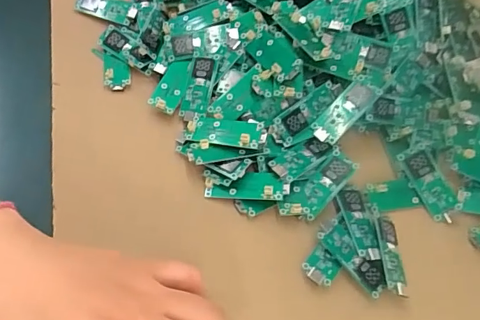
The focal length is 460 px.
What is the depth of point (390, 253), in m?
0.266
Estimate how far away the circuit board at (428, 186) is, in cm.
29.1
